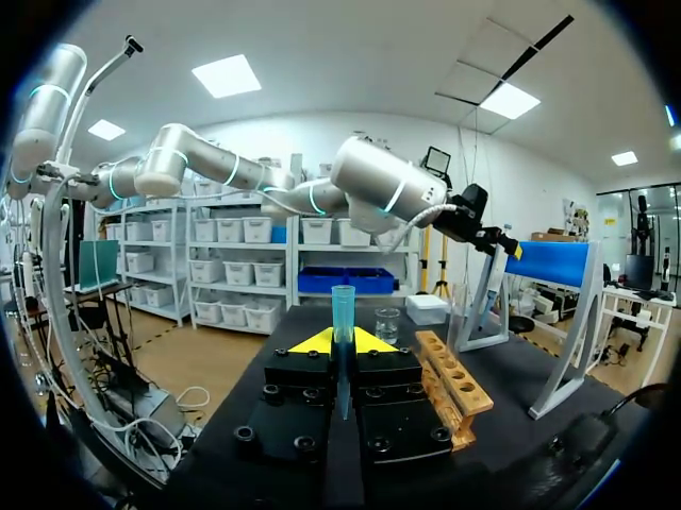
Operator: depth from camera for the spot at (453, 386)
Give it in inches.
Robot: 8.5 in
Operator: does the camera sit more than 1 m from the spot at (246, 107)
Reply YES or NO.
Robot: YES
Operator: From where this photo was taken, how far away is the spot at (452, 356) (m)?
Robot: 0.277 m
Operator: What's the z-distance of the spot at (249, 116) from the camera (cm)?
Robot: 238.6 cm
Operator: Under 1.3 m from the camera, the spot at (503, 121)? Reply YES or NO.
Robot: NO
